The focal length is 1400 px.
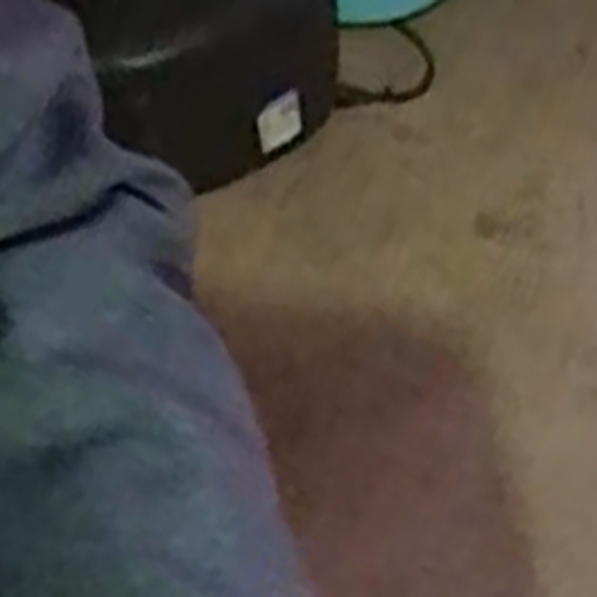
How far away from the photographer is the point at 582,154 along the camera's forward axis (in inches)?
46.15

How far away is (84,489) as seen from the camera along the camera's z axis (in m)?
0.315

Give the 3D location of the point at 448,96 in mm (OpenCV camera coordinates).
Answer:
(132, -177, 1227)

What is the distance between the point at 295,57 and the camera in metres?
1.106

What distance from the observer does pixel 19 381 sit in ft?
1.067

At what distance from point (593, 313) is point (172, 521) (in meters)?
0.906

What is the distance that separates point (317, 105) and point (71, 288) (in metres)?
0.842

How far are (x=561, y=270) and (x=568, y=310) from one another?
0.115ft

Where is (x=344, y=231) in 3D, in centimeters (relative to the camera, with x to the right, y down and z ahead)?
(4.0, -5.7, 119.7)

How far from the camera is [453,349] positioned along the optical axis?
1170 mm

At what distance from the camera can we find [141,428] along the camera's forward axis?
1.059 ft

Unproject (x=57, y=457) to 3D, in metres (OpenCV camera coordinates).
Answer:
(-0.055, 0.036, 0.318)

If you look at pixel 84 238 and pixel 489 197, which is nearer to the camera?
pixel 84 238

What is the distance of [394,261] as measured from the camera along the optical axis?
1.194 m

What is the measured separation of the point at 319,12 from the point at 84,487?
0.816 metres

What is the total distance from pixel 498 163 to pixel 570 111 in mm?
84

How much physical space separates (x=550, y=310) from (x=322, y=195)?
0.220 metres

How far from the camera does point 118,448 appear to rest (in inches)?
12.60

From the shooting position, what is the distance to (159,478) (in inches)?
12.57
